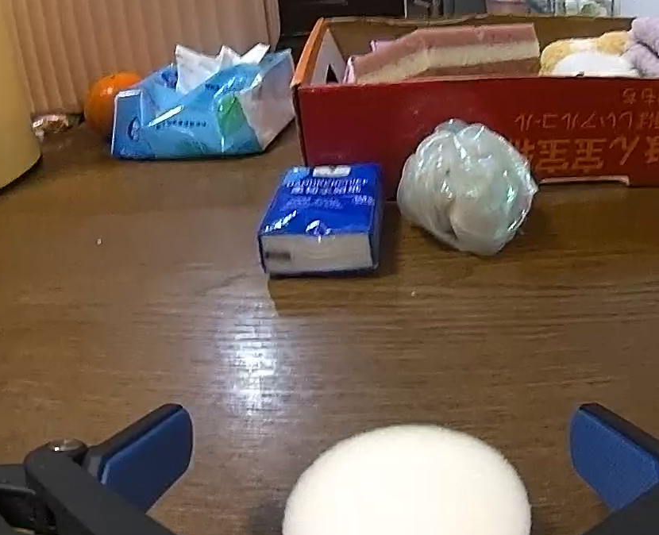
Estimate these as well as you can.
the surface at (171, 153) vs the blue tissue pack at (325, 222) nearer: blue tissue pack at (325, 222)
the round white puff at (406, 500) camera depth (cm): 13
